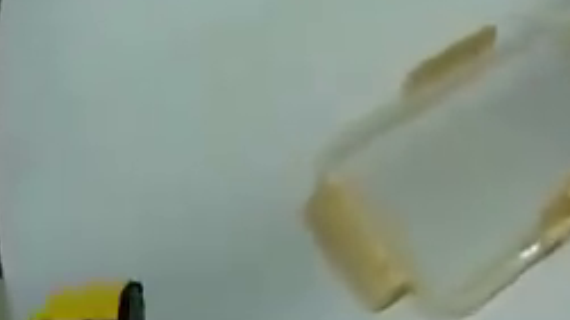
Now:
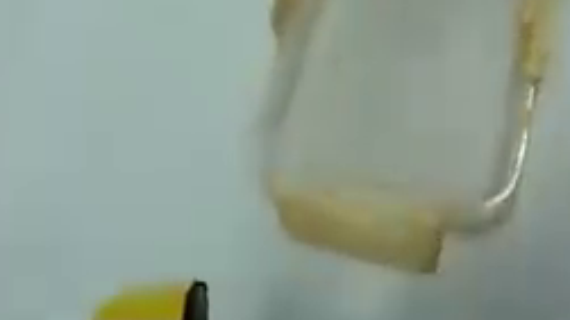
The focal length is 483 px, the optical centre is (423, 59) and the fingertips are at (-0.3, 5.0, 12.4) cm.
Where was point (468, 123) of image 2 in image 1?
[477, 238]
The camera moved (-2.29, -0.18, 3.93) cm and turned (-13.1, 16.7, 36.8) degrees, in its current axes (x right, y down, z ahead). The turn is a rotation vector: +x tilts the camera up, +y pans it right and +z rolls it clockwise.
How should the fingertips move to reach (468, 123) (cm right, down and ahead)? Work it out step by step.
Match in image 1: (477, 238)
Lens distortion: too large to triangulate
Depth by eye ≈ 18.7 cm
Right of the camera = (x − centre x) × depth ÷ focal length = (468 − 423) × 18.7 ÷ 483 = 1.7 cm
Down from the camera = (y − centre y) × depth ÷ focal length = (123 − 59) × 18.7 ÷ 483 = 2.5 cm
From the fingertips = (right, down, depth) − fingertips = (1.7, 2.5, 18.7) − (-0.3, 5.0, 12.4) = (2.0, -2.5, 6.3) cm
Between the fingers? no
